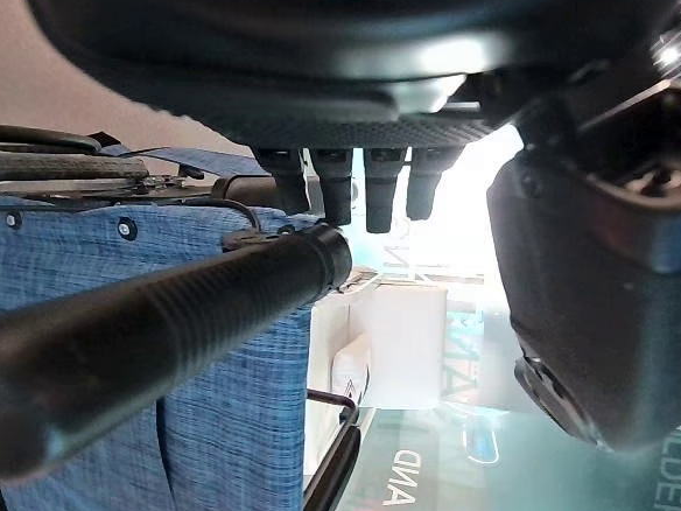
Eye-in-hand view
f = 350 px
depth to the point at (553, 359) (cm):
8.4
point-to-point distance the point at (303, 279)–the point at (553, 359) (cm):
6.6
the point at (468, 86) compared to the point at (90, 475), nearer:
point at (468, 86)
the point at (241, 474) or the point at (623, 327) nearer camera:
point at (623, 327)
